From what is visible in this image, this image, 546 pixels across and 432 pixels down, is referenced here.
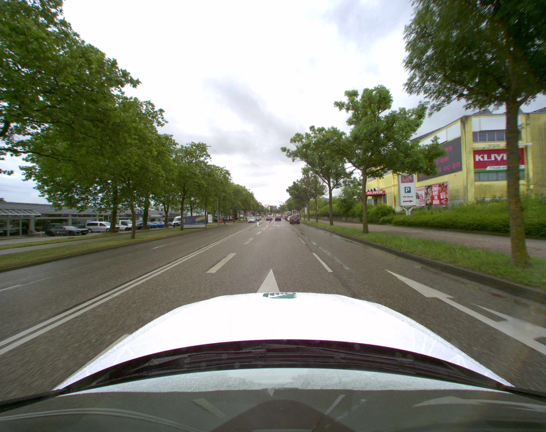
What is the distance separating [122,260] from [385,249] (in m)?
11.1

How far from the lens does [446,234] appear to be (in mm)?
11737

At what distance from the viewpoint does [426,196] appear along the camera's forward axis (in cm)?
2739

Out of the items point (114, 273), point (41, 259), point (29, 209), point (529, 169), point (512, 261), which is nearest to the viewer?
point (512, 261)

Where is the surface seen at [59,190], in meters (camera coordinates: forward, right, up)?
(19.18, -20.41, 2.28)

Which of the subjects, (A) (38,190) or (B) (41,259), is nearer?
(B) (41,259)

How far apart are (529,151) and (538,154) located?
5.00 ft

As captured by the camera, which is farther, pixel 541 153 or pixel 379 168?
pixel 541 153

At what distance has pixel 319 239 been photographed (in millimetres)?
13072

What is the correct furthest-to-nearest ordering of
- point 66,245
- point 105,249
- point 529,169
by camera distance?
point 529,169 → point 66,245 → point 105,249

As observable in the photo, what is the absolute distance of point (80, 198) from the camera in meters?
23.6

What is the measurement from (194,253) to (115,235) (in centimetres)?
1785

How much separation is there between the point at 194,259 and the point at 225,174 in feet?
103

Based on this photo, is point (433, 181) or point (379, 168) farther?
point (433, 181)

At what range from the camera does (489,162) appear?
76.0ft

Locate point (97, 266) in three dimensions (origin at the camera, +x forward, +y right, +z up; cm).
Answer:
(736, -648, -183)

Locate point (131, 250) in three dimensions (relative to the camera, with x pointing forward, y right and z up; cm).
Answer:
(1120, -796, -196)

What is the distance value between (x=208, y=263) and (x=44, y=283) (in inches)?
164

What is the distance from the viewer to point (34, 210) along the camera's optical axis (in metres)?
27.4

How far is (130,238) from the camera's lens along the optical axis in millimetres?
17411

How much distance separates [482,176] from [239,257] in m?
29.9

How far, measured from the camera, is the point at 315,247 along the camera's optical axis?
10.2 m

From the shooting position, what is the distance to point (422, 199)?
28.1 meters
